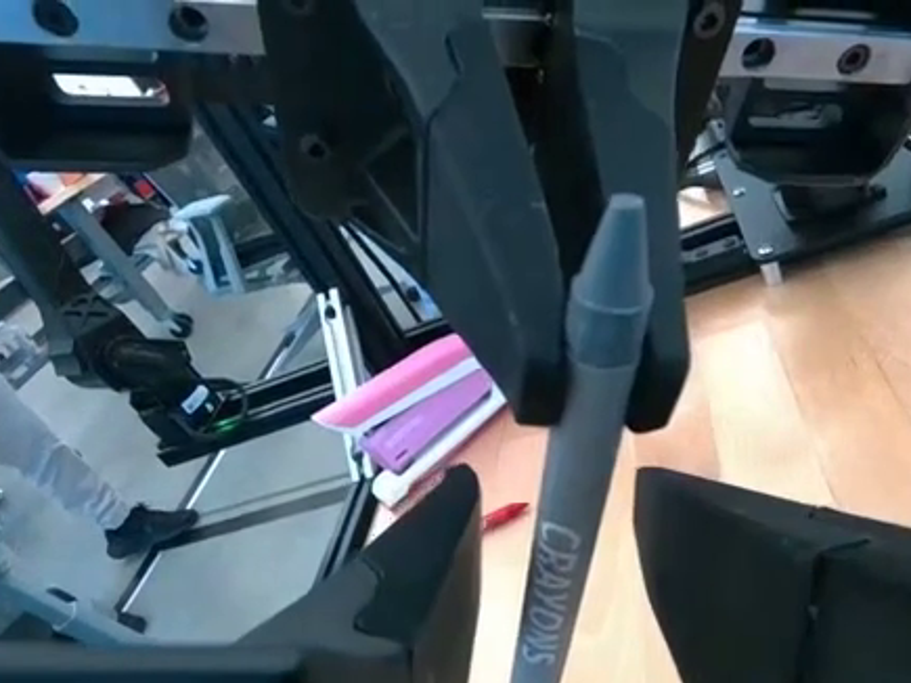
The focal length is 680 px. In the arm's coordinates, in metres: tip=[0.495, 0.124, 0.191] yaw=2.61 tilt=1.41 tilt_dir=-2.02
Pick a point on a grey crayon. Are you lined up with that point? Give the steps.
Grey crayon: pixel (574, 420)
Where the gripper would land if lowered straight down: (576, 485)
Error right in the picture ≈ 0.010 m
Error up in the picture ≈ -0.025 m (as if seen from straight overhead; perspective puts the point's pixel above the landing spot)
Picture right, in the arm's axes = (cos(yaw), sin(yaw)) = (cos(2.61), sin(2.61)) = (-0.862, 0.507)
Picture up, in the arm's axes = (-sin(yaw), cos(yaw)) = (-0.507, -0.862)
Move = error right × picture right + error up × picture up = 0.010 × (-0.862, 0.507) + (-0.025) × (-0.507, -0.862) = (0.004, 0.027) m
Target = tip + move = (0.495, 0.124) + (0.004, 0.027) = (0.499, 0.151) m
Length of the move = √(0.004² + 0.027²) = 0.027 m
Lined up (within 0.02 m)? 0.027 ≥ 0.02, so no
